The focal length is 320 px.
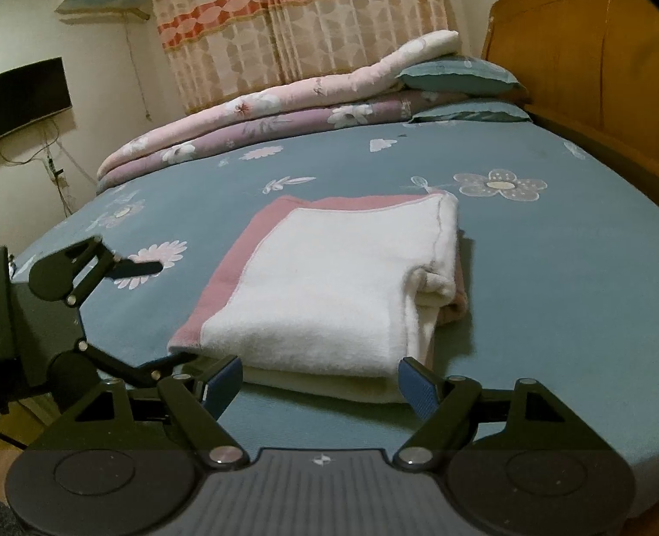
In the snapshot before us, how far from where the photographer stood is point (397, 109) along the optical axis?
1.03 metres

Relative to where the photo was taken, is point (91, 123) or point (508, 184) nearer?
point (508, 184)

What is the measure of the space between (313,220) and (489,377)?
228 millimetres

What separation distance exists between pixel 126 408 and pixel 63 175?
2382mm

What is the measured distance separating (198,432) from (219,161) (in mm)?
1108

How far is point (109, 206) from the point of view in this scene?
3.150ft

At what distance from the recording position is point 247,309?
234 mm

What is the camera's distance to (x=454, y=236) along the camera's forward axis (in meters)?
0.27

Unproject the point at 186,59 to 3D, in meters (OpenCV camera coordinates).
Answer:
(-1.257, -1.898, 2.237)

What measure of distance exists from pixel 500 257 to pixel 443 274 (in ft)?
0.40

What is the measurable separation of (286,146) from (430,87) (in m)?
0.54

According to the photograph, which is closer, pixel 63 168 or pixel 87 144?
pixel 63 168

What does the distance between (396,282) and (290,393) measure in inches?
4.37

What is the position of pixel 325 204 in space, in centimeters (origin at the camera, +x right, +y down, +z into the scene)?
(-0.5, -8.0, 39.9)

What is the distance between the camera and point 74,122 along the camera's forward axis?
1.58 metres

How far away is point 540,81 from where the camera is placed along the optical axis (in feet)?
2.43

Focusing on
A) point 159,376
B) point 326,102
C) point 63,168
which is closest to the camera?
point 159,376

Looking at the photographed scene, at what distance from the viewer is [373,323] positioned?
196 mm

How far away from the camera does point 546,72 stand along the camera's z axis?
684 millimetres

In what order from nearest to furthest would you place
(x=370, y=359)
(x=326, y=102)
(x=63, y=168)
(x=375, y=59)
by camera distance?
(x=370, y=359) < (x=326, y=102) < (x=63, y=168) < (x=375, y=59)

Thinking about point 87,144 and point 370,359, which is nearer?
point 370,359

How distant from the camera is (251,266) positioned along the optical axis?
0.28m

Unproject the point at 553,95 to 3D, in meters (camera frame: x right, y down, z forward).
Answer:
(0.661, -0.521, 0.678)
